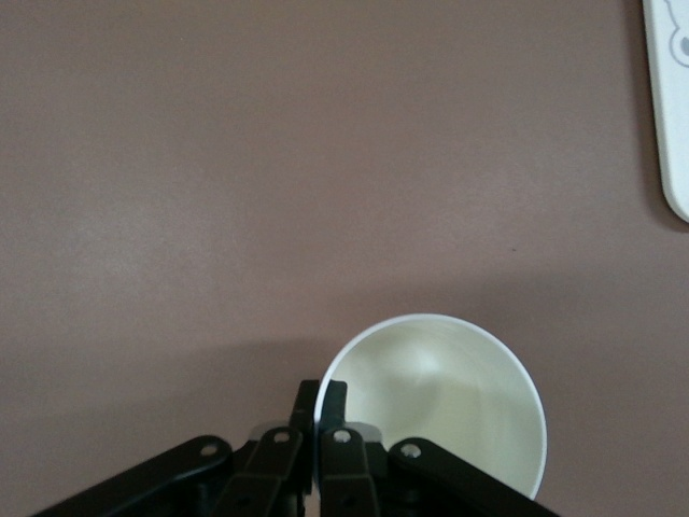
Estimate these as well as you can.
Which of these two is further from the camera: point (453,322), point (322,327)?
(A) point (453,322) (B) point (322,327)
B
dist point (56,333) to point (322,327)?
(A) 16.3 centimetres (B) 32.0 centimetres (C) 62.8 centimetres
A
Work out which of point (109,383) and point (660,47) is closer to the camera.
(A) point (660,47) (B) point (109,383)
B
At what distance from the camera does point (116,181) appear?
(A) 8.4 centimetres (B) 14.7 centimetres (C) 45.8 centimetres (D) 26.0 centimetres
D
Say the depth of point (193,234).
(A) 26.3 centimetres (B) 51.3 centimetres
A
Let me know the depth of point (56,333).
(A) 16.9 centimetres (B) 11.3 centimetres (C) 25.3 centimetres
C
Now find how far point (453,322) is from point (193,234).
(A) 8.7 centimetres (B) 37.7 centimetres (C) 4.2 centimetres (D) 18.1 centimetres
D
